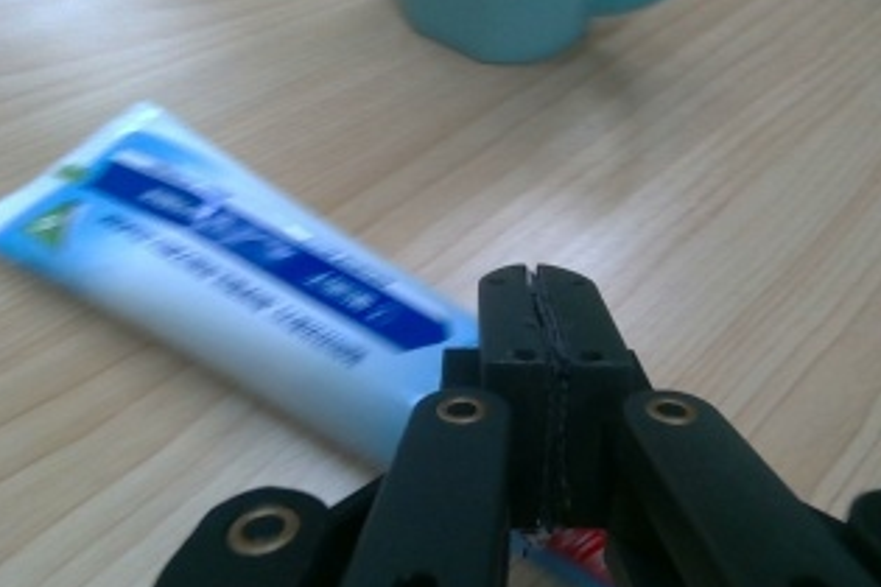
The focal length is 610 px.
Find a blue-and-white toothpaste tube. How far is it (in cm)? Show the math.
Pixel: (149, 222)
Endpoints: (179, 348), (268, 186)
Size in the image = √((268 − 179)² + (348 − 186)²) = 185 px
Real size ≈ 4.5 cm
Depth = focal length × real size / size in the image = 610 × 4.5 / 185 = 14.8 cm
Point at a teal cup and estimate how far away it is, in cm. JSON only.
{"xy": [510, 26], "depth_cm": 19.0}
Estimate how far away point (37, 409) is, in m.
0.139
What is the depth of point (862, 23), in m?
0.238
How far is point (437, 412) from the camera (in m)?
0.078
